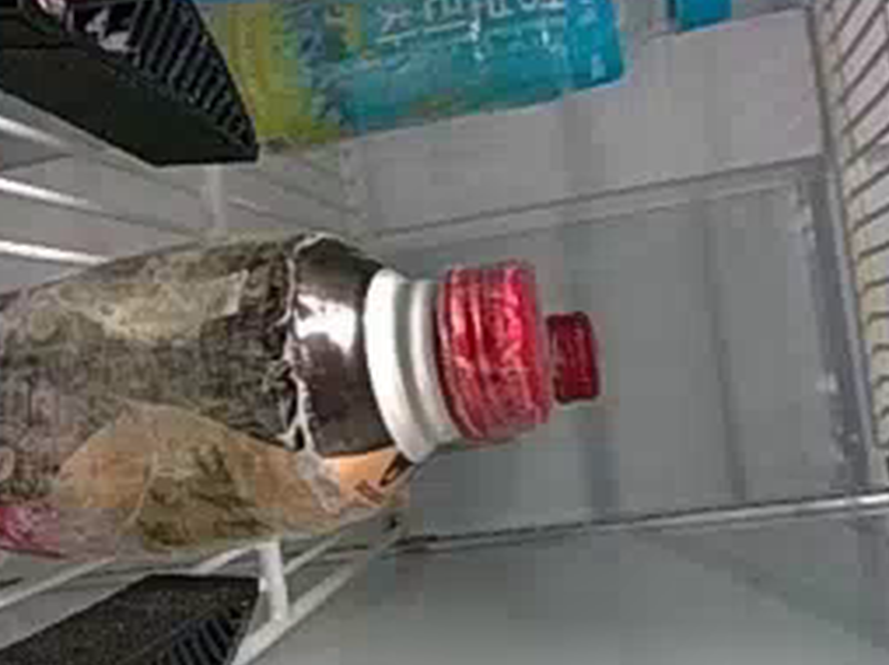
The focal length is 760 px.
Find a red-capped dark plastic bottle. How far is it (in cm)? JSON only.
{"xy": [197, 400], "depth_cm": 14.6}
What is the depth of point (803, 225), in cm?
44.2
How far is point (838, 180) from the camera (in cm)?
41.8
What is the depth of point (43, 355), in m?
0.155
